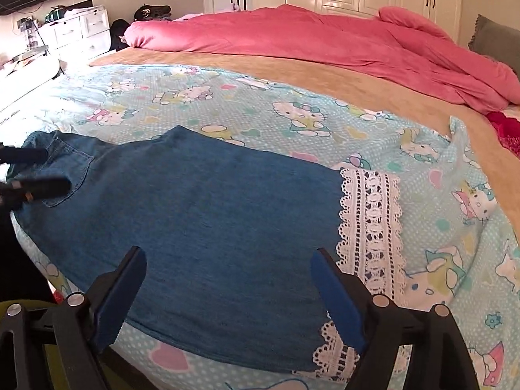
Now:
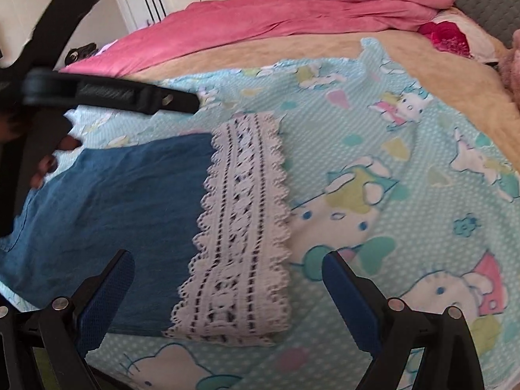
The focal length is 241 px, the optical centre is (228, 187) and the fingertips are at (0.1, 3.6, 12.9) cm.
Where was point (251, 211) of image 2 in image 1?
[386, 275]
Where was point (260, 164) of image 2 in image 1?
[388, 229]
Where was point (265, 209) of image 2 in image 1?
[394, 276]
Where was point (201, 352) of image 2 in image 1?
[317, 388]
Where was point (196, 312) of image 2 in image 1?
[342, 358]
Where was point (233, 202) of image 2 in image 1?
[366, 259]
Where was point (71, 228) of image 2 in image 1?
[169, 224]
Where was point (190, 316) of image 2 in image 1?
[334, 360]
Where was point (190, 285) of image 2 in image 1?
[332, 330]
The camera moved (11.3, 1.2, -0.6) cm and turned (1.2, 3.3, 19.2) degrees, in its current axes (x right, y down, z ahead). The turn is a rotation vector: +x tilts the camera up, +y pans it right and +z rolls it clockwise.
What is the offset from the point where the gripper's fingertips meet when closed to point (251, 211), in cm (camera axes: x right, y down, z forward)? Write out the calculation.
Same point in image 1: (386, 275)
Lens distortion: too large to triangulate
Depth ≈ 16.3 cm
Right of the camera = (x − centre x) × depth / focal length = (251 − 228) × 16.3 / 241 = 1.6 cm
Down from the camera = (y − centre y) × depth / focal length = (211 − 187) × 16.3 / 241 = 1.6 cm
From the fingertips = (right, down, depth) − fingertips = (1.6, 1.6, 16.3) − (0.1, 3.6, 12.9) = (1.5, -2.0, 3.4) cm
Would closing now pinch that exact spot? no
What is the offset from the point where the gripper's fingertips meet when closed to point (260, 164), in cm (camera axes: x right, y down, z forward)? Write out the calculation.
Same point in image 1: (388, 229)
Lens distortion: too large to triangulate
Depth ≈ 19.5 cm
Right of the camera = (x − centre x) × depth / focal length = (260 − 228) × 19.5 / 241 = 2.6 cm
Down from the camera = (y − centre y) × depth / focal length = (164 − 187) × 19.5 / 241 = -1.9 cm
From the fingertips = (right, down, depth) − fingertips = (2.6, -1.9, 19.5) − (0.1, 3.6, 12.9) = (2.5, -5.5, 6.6) cm
Would closing now pinch that exact spot? no
